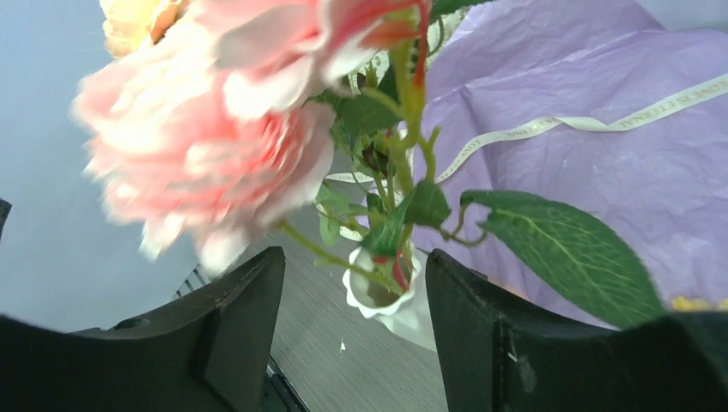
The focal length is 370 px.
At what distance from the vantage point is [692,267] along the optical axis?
0.388 meters

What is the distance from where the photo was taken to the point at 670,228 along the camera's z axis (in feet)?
1.352

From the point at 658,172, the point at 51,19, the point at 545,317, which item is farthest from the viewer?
the point at 51,19

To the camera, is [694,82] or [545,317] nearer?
[545,317]

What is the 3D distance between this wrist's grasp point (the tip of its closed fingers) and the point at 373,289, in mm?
171

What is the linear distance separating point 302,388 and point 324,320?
4.08 inches

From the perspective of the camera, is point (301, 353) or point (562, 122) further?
point (301, 353)

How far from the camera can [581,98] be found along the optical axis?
0.531 m

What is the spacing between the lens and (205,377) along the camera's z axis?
76mm

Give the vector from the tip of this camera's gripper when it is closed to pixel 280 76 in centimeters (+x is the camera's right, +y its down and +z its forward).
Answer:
(-1.7, -5.2, -5.6)

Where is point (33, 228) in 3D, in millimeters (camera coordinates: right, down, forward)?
(-523, 29, 588)

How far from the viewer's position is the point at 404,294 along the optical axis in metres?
0.285

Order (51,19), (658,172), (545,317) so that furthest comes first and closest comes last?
(51,19) > (658,172) > (545,317)

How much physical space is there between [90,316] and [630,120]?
0.962 metres

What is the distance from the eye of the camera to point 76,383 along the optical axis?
4.6cm

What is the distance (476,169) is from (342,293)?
0.937 feet

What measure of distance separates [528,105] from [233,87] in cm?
57.4

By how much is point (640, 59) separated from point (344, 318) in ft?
1.840

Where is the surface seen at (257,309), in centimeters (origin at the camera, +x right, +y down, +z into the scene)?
(-3.1, 3.0, 11.3)

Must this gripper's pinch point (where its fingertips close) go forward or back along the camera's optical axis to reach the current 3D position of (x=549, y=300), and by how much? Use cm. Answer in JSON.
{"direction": "forward", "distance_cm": 29.3}

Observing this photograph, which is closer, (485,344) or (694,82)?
(485,344)

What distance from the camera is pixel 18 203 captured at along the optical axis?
0.561 meters

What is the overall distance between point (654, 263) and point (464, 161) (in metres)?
0.265

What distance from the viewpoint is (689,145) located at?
0.438 meters

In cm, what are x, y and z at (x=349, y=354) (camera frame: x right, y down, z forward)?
(-1.4, 21.1, 54.4)

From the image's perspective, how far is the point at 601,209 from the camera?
0.456 m

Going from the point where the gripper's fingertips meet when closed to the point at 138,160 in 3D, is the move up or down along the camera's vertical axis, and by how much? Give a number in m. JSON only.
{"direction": "up", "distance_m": 0.031}
